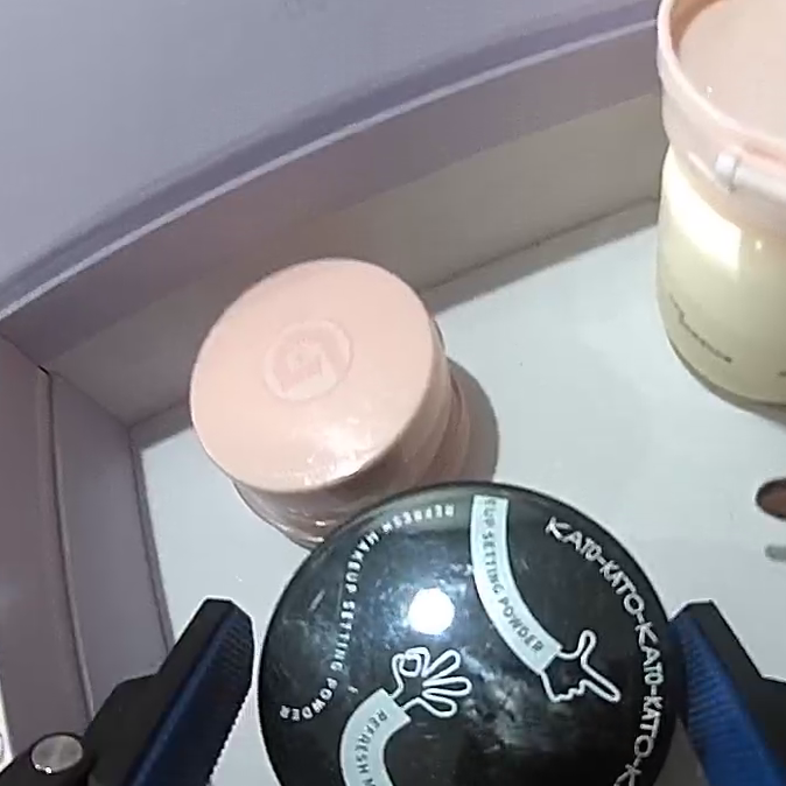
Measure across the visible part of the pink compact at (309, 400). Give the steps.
Actual span: about 4.9 cm
Endpoints: (205, 453), (441, 336)
Span in pixels = sqrt((441 - 205)^2 + (453 - 336)^2) = 263 px
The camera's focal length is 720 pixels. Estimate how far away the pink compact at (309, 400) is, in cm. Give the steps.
Distance from the camera = focal length * actual span / span in pixels = 720 * 4.9 / 263 = 13.4 cm
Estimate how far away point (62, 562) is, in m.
0.14
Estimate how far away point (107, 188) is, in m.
0.11
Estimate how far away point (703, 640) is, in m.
0.10
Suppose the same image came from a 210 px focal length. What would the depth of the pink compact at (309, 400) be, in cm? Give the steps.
Distance from the camera = focal length * actual span / span in pixels = 210 * 4.9 / 263 = 3.9 cm
